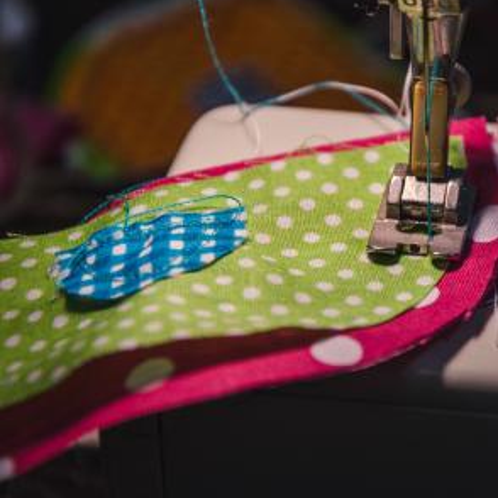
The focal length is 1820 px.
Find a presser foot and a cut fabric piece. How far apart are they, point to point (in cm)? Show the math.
Presser foot: at (422, 217), depth ≈ 37.6 cm
Cut fabric piece: at (148, 251), depth ≈ 36.5 cm
Difference in the image plane ≈ 5.6 cm
Depth difference = 37.6 − 36.5 = 1.1 cm
Straight-line distance = √(difference in the image plane² + depth difference²) = √(5.6² + 1.1²) = 5.7 cm
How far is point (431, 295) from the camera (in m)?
0.360
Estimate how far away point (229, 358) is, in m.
0.339
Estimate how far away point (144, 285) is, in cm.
35.5
